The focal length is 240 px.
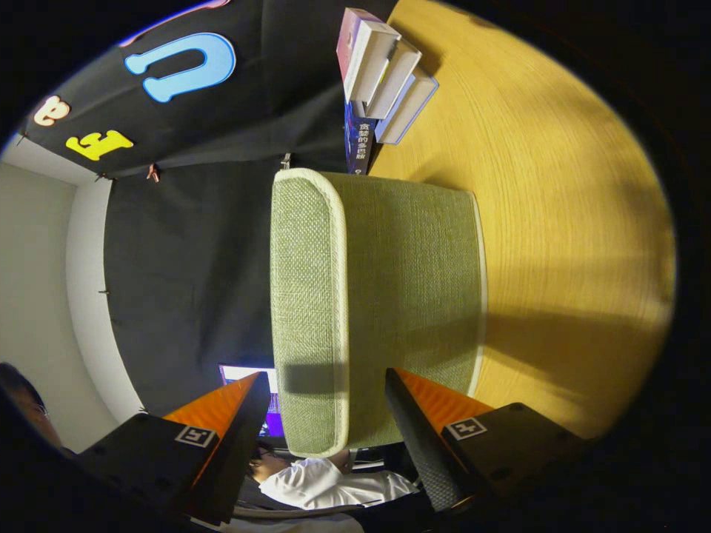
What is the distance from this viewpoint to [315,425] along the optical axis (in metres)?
0.14

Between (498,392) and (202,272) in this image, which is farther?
(202,272)

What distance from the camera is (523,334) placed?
0.14 m

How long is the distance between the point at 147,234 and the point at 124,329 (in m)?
0.69

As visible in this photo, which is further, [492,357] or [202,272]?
[202,272]

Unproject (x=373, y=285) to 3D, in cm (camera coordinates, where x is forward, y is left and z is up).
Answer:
(16.7, -1.3, -1.5)

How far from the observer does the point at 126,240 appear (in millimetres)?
904

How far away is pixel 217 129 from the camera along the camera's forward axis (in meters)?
0.72

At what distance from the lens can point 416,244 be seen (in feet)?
0.58

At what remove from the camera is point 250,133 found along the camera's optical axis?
2.613ft

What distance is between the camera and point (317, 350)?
0.15 meters

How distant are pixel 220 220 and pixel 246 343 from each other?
0.67 meters

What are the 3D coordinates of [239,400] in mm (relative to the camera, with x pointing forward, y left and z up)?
(91, 55, -75)

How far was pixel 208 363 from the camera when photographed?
0.96 metres

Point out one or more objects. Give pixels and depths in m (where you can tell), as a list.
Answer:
- yellow wooden table [558, 222]
- green woven storage box [417, 296]: 0.176 m
- lit screen [236, 373]: 0.816 m
- black cloth wall [187, 281]: 0.953 m

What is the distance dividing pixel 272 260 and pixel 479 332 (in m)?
0.18

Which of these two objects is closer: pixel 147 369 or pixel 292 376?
pixel 292 376

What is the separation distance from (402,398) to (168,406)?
168.0 centimetres
